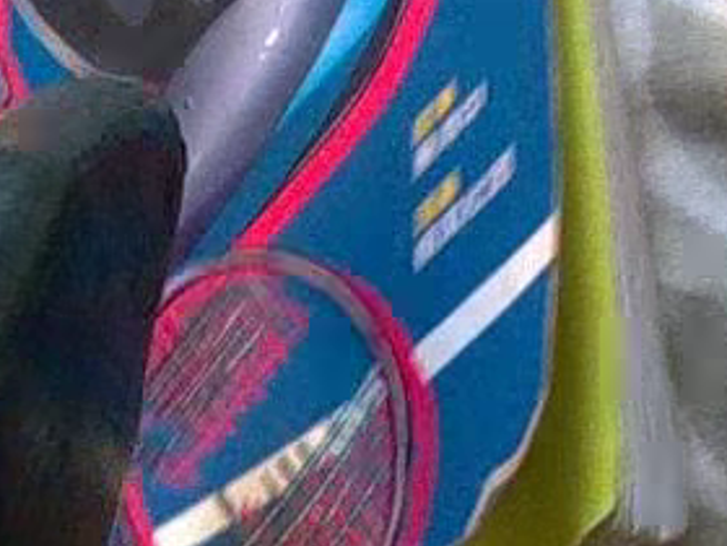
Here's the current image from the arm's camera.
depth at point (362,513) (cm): 10.5
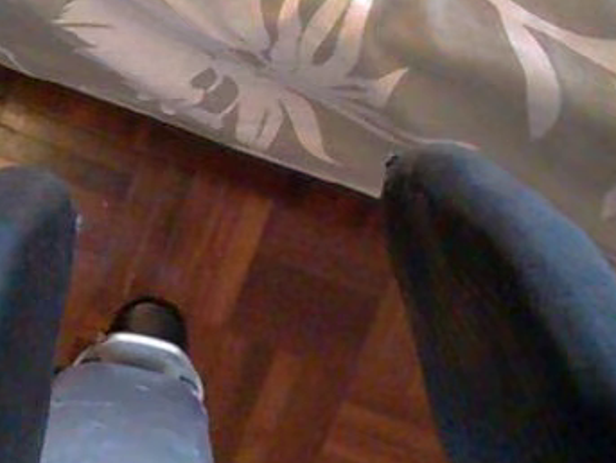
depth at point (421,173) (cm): 9.1
